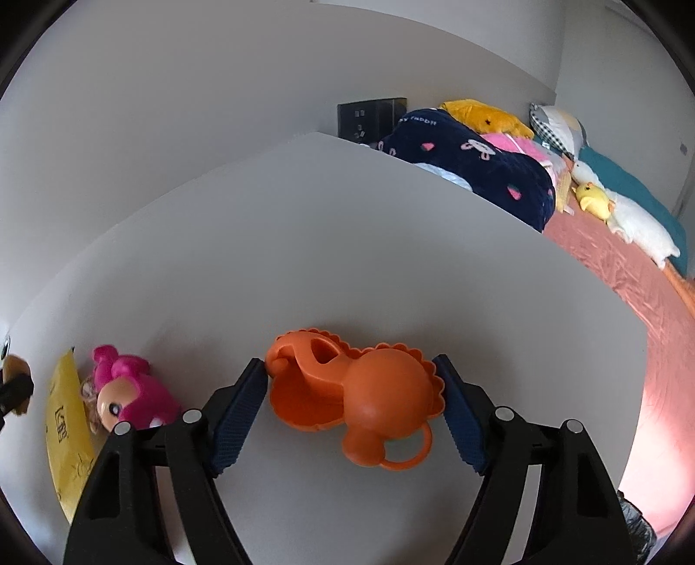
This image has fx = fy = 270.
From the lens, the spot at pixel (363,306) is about 5.9 in away.
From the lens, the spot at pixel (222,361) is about 5.0 in away.
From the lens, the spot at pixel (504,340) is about 5.2 in away.
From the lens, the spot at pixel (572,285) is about 6.2 in away.
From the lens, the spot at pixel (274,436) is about 4.1 in away.
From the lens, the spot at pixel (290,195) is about 8.8 in away.
